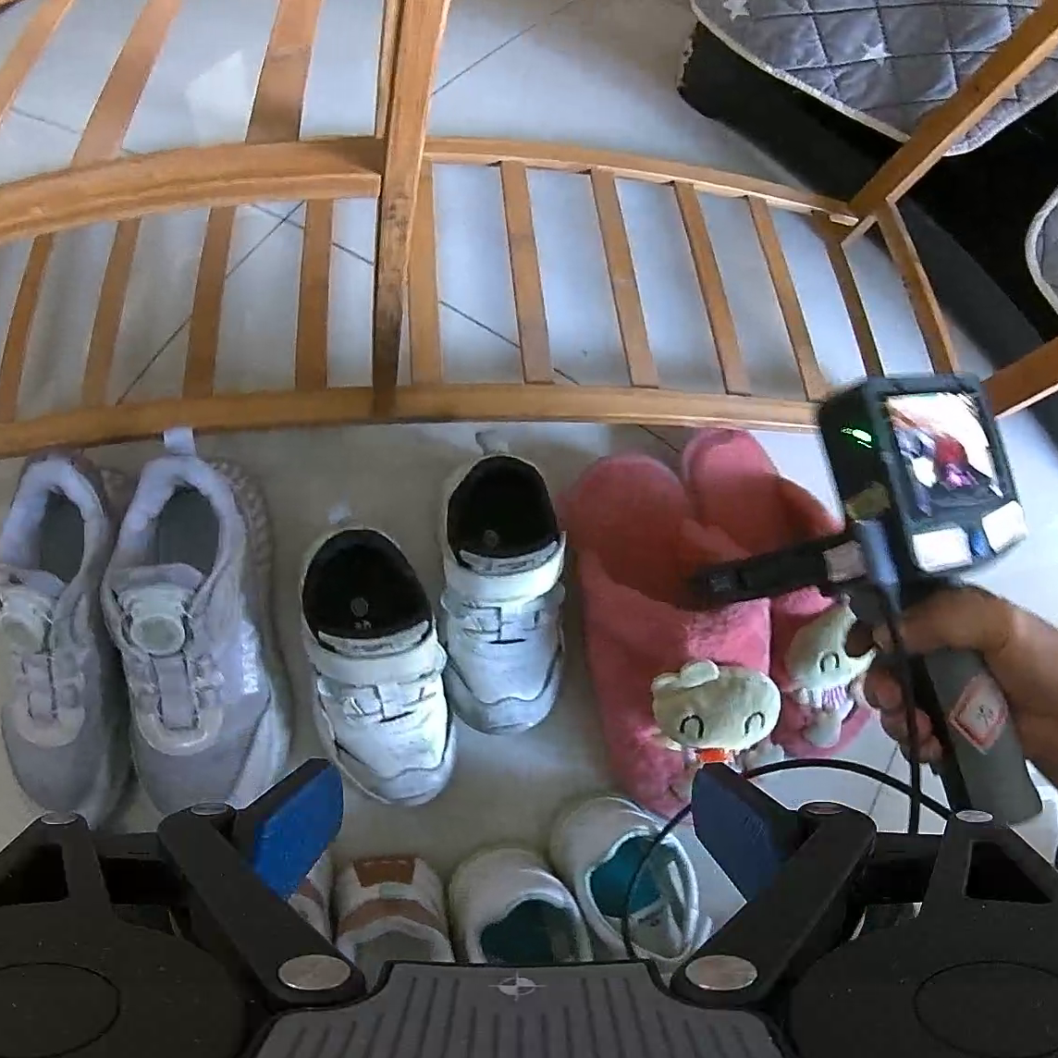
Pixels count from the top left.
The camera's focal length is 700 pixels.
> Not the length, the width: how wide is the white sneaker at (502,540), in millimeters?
60
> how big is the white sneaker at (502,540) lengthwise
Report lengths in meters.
0.142
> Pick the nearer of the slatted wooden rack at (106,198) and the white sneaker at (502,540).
slatted wooden rack
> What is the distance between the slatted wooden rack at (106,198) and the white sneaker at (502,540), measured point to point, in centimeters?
23.0
